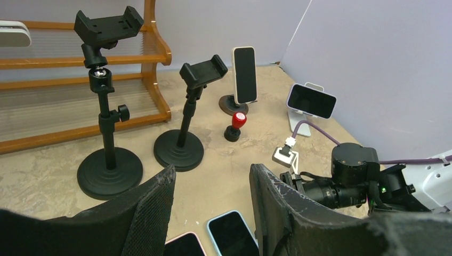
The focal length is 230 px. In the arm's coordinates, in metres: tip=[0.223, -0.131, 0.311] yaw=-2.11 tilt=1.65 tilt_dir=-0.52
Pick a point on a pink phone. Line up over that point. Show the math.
Pink phone: pixel (184, 245)
Going straight down, the gripper lands: below the image
Gap right in the image ≈ 0.015 m
Gap up in the image ≈ 0.055 m
Image right, in the arm's axes = (cos(yaw), sin(yaw)) = (cos(-2.11), sin(-2.11)) = (-0.513, -0.858)
Image up, in the arm's axes = (-sin(yaw), cos(yaw)) = (0.858, -0.513)
Move = gap right · image right + gap up · image up = 0.015 · (-0.513, -0.858) + 0.055 · (0.858, -0.513) = (0.039, -0.041) m
New position = tip + move = (0.223, -0.131) + (0.039, -0.041) = (0.262, -0.172) m
Length of the move = √(0.039² + (-0.041)²) = 0.057 m
Already lined up (within 0.02 m)? 0.057 ≥ 0.02, so no
